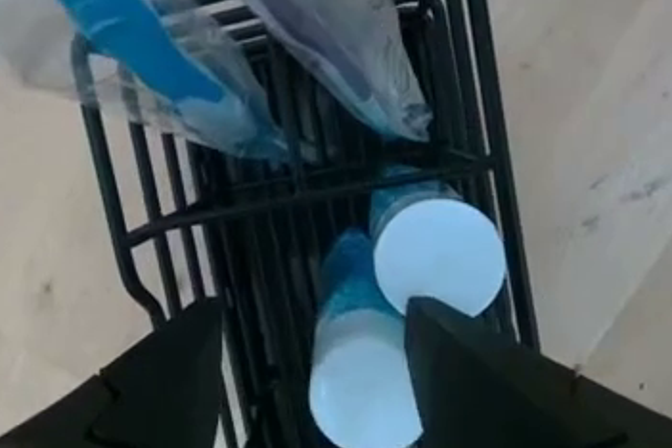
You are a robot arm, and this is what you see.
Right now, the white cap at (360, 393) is 1.9 centimeters from the gripper tips.
